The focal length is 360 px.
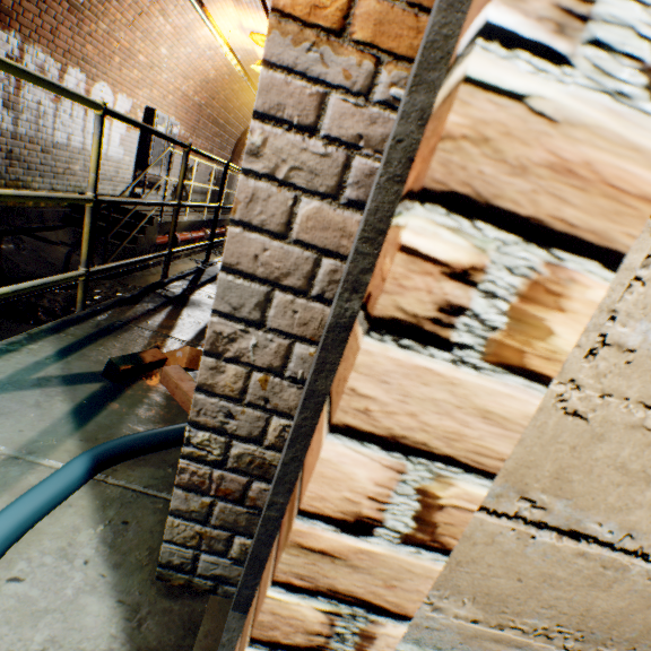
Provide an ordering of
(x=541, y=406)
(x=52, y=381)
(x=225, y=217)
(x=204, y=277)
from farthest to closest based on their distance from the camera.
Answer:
(x=225, y=217) > (x=204, y=277) > (x=52, y=381) > (x=541, y=406)

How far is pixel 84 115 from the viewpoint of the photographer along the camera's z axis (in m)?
6.23

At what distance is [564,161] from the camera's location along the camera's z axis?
28 centimetres

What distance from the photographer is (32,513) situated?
3.28 feet

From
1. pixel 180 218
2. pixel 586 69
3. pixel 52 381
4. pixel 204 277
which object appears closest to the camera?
pixel 586 69

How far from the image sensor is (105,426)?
148cm

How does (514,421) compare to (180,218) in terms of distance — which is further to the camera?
(180,218)

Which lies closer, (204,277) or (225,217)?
(204,277)

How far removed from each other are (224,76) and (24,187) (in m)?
6.14

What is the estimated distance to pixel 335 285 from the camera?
2.43 feet

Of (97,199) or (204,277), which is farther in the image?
(204,277)

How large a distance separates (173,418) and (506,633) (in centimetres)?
143

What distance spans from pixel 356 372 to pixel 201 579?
3.32ft

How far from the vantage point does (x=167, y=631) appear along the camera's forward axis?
89 centimetres

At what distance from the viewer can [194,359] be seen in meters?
2.01

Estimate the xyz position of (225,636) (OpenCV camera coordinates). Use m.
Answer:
(-0.23, 0.72, 0.80)

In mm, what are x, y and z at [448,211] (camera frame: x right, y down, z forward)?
(98, -90, 294)

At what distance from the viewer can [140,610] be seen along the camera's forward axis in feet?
3.00

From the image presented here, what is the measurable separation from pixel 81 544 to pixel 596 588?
1340 millimetres

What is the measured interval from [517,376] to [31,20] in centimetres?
717

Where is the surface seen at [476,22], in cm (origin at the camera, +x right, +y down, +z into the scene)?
(11, -23, 28)

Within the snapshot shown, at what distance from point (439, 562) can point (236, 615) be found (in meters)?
0.67

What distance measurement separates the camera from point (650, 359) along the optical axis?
0.65m
